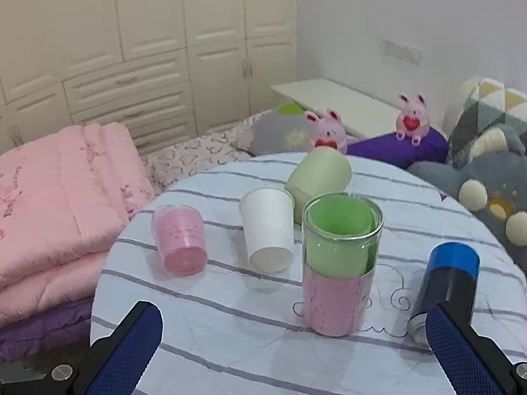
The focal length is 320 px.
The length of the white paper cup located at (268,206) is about 11 centimetres.
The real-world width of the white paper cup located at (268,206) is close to 6 centimetres.
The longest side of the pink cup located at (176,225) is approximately 9 centimetres.
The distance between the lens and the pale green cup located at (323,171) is 44 centimetres.
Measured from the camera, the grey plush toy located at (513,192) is 73 centimetres away.
